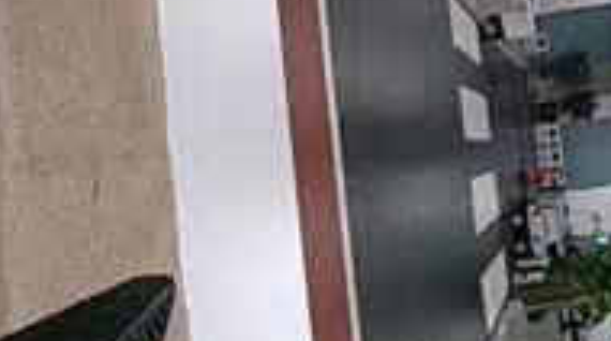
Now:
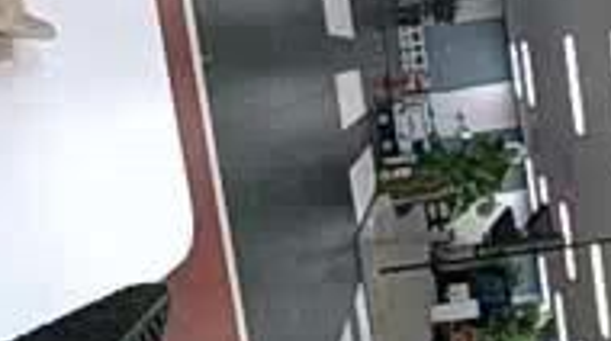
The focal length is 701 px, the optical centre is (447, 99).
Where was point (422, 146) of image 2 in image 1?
[557, 249]
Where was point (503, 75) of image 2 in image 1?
out of view
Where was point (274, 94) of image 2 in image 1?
[411, 205]
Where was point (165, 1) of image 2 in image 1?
[315, 126]
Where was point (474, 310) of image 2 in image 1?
out of view
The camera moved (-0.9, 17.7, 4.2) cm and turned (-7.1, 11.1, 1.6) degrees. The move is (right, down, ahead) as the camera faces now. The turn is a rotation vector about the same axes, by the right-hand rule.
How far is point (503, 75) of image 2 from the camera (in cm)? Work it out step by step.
Same point in image 1: out of view, so can't triangulate
Estimated depth ~ 1050.3 cm
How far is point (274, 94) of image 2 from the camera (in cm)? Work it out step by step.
Same point in image 1: (411, 205)
Lens distortion: small
With the camera's turn undone = (411, 205) rotated by (7.1, -11.1, -1.6) degrees = (275, 122)
Parallax in y = 122 - 94 = 28 px
Pixels from centre = 122 - 99 = 23 px
Depth = (focal length * move down - pixels from centre * move ahead) / parallax = (701 * 17.7 - 23 * 4.2) / 28 = (12407.7 - 96.6) / 28 = 12311.1 / 28 = 439.7 cm
